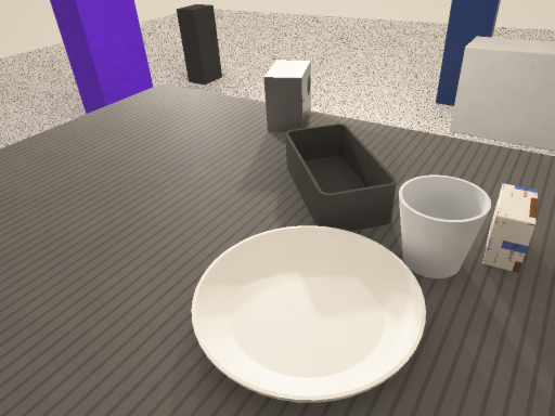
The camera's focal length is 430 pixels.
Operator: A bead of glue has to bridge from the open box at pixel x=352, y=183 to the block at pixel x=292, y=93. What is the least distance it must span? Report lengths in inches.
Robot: 3.9
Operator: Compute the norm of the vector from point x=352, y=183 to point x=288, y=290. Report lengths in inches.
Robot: 8.2
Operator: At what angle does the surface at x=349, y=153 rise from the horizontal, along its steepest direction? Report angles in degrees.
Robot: 89
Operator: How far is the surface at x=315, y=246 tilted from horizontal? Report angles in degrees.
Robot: 27
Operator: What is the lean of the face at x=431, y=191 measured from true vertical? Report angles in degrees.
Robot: 9
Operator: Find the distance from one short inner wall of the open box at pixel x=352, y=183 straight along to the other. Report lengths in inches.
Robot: 6.6
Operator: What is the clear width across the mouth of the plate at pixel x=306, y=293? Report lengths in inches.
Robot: 7.6
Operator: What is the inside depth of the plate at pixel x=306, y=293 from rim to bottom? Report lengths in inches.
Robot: 0.8
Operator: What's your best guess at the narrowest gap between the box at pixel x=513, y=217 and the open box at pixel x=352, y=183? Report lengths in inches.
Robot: 4.0
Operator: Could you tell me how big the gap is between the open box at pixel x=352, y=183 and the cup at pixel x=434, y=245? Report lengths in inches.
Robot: 1.3
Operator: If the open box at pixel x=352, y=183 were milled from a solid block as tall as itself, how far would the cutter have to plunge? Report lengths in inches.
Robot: 1.9
